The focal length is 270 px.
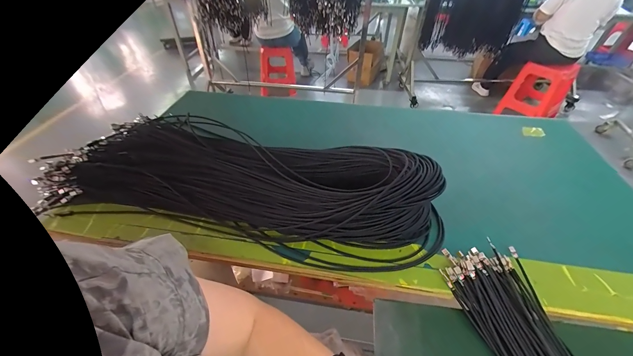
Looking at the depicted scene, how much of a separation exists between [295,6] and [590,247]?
195.6 centimetres

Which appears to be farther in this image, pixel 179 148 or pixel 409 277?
pixel 179 148

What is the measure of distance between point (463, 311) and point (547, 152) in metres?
0.588

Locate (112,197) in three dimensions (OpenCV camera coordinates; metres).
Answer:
(-0.426, 0.042, 0.563)

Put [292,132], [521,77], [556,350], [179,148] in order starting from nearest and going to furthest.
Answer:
1. [556,350]
2. [179,148]
3. [292,132]
4. [521,77]

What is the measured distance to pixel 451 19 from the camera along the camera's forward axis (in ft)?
7.204

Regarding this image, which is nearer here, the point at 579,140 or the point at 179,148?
the point at 179,148

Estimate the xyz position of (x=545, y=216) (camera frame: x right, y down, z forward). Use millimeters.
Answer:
(652, 110, 764)

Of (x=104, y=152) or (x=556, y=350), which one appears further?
(x=104, y=152)

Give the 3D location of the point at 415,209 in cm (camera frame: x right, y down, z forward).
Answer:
(16.7, 5.3, 45.6)

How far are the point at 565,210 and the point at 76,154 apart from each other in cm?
122.1

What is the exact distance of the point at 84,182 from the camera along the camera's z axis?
21.80 inches

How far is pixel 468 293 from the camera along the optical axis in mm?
419

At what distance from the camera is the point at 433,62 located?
7.987 ft

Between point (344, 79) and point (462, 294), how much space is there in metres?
2.437

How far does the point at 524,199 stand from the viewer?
2.570ft

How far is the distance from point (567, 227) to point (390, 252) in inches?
24.24

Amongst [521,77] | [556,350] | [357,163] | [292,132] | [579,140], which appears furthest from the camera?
[521,77]

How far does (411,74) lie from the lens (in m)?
2.532

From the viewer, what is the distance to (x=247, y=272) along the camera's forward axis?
30.88 inches

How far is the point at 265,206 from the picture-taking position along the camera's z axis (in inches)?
19.81

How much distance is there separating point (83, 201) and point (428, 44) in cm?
259.2

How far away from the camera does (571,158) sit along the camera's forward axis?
0.720 meters
